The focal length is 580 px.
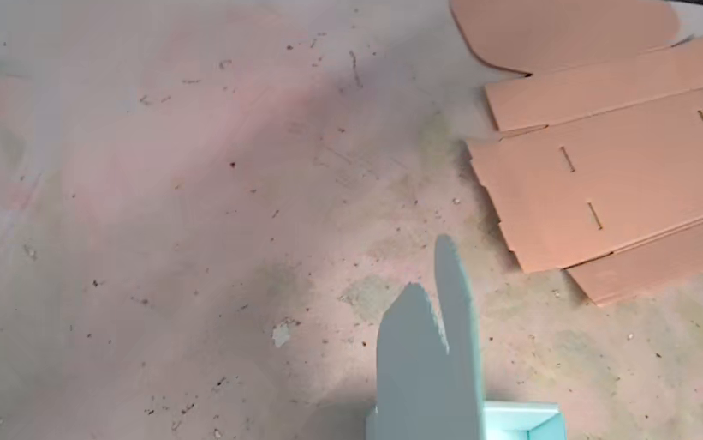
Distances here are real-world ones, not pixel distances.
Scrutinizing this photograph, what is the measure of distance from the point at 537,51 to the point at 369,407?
298 millimetres

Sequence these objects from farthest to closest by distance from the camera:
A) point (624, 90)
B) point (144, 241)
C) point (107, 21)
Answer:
point (624, 90), point (107, 21), point (144, 241)

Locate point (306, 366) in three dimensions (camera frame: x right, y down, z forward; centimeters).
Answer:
(-2.5, 8.0, 32.8)

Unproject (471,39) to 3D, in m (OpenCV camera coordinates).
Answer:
(0.094, -0.124, 0.457)

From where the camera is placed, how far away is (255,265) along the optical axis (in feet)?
1.149

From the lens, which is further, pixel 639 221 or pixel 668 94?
pixel 668 94

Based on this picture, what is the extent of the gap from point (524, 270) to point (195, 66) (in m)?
0.246

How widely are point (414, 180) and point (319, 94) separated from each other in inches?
3.31

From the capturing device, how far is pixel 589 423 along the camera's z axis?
0.337 metres

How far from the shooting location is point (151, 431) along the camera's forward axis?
0.301 meters

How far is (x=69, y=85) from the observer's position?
384mm

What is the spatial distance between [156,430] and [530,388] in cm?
21.6

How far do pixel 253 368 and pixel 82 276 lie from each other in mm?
102

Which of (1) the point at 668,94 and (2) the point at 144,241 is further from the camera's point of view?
(1) the point at 668,94

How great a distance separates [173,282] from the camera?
339 millimetres

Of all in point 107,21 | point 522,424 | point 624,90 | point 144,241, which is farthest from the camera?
point 624,90

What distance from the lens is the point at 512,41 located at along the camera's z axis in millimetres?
465

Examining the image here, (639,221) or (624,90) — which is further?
(624,90)

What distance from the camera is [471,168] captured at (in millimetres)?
406

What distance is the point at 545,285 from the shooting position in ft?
1.231

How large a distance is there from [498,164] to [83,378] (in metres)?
0.284

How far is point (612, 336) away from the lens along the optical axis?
366 mm

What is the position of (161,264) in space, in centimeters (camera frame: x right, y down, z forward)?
(-10.5, 2.7, 34.3)
